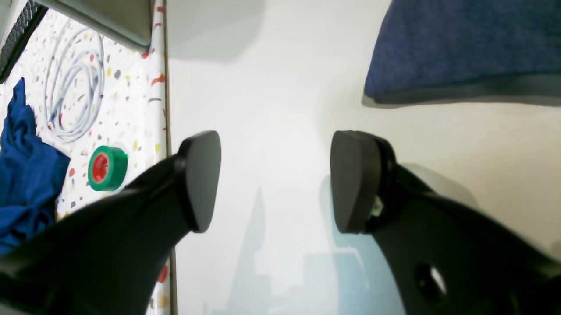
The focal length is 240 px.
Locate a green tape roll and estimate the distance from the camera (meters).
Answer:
[107,168], 0.278 meters

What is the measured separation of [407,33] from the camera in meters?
0.138

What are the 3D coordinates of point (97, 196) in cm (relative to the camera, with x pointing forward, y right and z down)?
(29.9, -23.8, 4.6)

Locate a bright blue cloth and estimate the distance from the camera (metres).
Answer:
(24,166), 0.412 metres

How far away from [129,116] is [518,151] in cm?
35.6

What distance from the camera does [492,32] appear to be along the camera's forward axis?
0.117 metres

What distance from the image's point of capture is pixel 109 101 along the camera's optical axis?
12.21 inches

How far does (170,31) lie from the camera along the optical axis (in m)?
0.278

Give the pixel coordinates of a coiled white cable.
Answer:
(74, 96)

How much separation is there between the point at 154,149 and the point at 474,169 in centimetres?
27.4

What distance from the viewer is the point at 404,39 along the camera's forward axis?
0.139m

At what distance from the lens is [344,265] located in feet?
0.513

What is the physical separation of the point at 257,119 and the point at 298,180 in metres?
0.065

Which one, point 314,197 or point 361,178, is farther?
point 314,197

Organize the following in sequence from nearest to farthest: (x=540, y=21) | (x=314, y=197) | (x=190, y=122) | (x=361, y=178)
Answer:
(x=361, y=178) < (x=540, y=21) < (x=314, y=197) < (x=190, y=122)

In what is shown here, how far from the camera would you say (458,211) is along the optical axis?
0.056m

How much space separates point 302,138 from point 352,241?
0.081 meters

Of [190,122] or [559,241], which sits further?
[190,122]

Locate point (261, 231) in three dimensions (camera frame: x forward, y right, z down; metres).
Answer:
(0.190, -0.019, 0.057)

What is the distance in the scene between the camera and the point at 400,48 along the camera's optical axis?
0.460 ft
